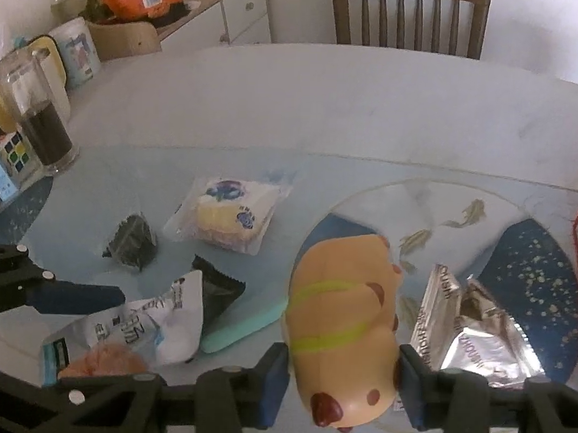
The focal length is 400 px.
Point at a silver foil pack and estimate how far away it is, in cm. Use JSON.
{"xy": [467, 333], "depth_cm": 23.8}
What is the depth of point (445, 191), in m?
0.39
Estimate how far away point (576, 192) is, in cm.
38.5
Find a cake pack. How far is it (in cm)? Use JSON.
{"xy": [229, 214], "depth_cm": 31.6}
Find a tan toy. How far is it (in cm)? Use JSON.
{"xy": [346, 317], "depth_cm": 12.9}
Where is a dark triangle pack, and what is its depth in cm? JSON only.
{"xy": [135, 238], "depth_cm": 32.2}
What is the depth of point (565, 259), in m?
0.33
